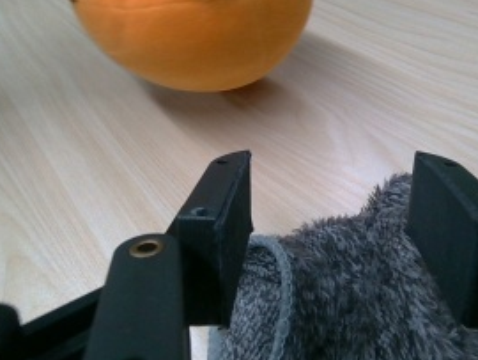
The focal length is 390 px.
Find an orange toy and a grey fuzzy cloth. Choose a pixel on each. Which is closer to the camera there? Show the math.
Orange toy: at (193, 6), depth ≈ 18.3 cm
Grey fuzzy cloth: at (339, 304), depth ≈ 13.1 cm
Comparison: 13.1 < 18.3
Closer to the camera: grey fuzzy cloth
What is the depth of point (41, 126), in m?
0.273
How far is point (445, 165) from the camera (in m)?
0.093
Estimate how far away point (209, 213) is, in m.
0.073
